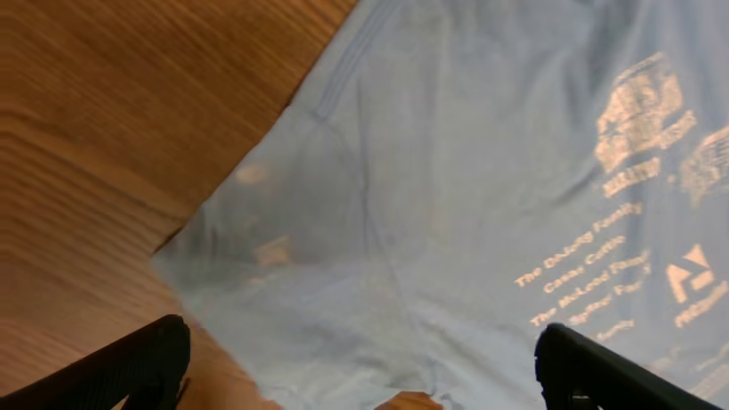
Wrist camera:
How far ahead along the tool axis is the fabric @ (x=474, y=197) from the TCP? About 15.9 centimeters.
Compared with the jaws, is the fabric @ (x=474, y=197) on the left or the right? Right.
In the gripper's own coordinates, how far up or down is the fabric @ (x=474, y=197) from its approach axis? Down: 3.4 centimeters.
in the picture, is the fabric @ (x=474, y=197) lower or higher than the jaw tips Higher.
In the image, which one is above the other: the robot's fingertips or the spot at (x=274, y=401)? The robot's fingertips.
